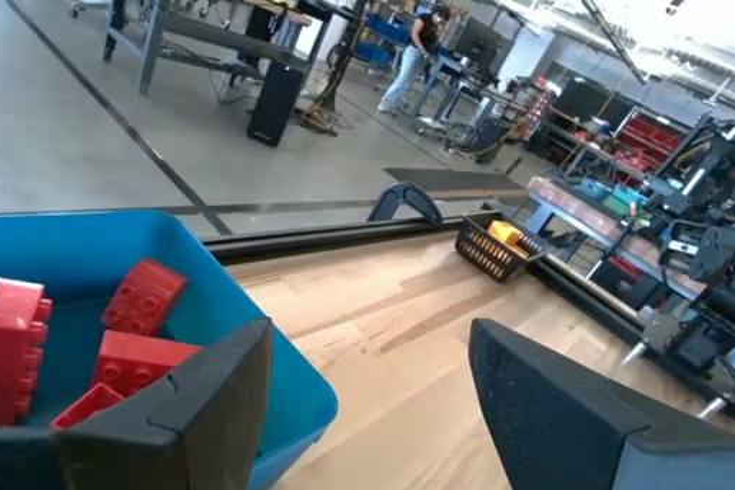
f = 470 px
How much space is there between your fingertips and the red block at <9, 326>, in centimeters? Answer in a sentence. Measured from the fingertips, the red block at <9, 326> is 16.1 centimeters away.
